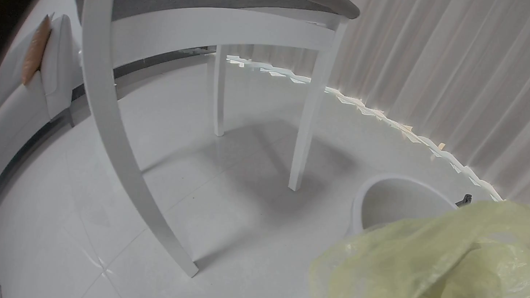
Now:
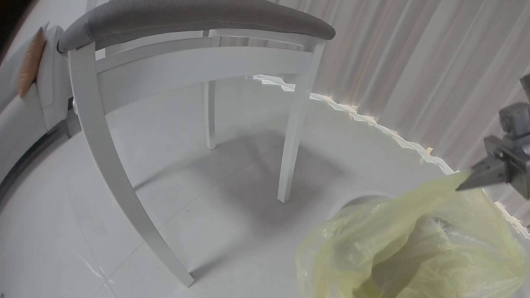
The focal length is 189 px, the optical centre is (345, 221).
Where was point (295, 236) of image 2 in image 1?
[307, 225]
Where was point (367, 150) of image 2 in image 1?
[377, 143]
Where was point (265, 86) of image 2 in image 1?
[273, 78]
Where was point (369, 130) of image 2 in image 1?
[378, 123]
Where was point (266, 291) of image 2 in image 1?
[276, 282]
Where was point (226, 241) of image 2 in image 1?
[233, 229]
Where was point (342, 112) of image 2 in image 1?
[350, 105]
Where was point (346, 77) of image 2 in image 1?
[356, 70]
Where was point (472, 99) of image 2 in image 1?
[482, 95]
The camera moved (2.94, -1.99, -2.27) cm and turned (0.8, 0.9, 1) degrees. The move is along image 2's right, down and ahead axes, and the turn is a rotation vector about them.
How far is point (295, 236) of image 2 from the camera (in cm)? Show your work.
In image 1: (307, 225)
Lens distortion: small
With the camera's turn undone = (307, 225) rotated by (-0.8, -0.9, -1) degrees = (304, 228)
Shift in x = 304 - 295 = 9 px, too small to triangulate
Depth ~ 48.9 cm
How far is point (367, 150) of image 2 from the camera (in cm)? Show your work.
In image 1: (377, 143)
Lens distortion: small
With the camera's turn undone = (377, 143) rotated by (-0.8, -0.9, -1) degrees = (372, 146)
Shift in x = 372 - 367 = 5 px, too small to triangulate
Depth ~ 94.3 cm
